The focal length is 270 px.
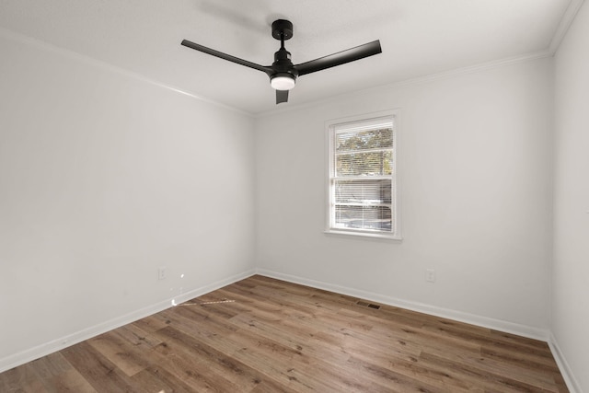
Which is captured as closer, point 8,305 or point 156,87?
point 8,305

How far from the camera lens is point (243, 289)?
367 centimetres

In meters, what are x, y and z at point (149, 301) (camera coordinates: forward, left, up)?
(2.97, 1.58, -1.14)

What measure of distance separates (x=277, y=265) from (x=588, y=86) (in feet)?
11.9

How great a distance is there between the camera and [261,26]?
6.68 feet

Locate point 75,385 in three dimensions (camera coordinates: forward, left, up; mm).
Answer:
(1878, 1508, -1297)

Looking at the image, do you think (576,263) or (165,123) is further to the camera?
(165,123)

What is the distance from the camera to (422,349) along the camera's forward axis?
2.27 meters

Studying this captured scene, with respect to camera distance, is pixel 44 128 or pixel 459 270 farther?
pixel 459 270

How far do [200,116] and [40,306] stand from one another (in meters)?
2.46

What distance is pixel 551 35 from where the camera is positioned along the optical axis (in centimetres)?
214

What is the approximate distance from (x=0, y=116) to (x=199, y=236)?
2.08 metres

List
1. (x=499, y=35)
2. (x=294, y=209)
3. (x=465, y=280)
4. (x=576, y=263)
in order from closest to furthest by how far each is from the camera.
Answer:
(x=576, y=263) → (x=499, y=35) → (x=465, y=280) → (x=294, y=209)

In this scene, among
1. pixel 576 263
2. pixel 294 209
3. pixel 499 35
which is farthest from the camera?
pixel 294 209

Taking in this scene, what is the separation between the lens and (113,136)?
2.67m

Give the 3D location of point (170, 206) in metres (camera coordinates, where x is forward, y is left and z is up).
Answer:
(3.18, 1.44, -0.12)

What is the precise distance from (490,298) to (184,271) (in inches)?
130

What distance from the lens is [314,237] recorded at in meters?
3.75

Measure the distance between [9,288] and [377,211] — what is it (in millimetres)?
3452

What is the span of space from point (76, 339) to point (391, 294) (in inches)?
123

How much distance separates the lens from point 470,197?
2.69 meters

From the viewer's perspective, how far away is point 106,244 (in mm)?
2627

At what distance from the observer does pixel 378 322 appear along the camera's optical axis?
2.74 metres
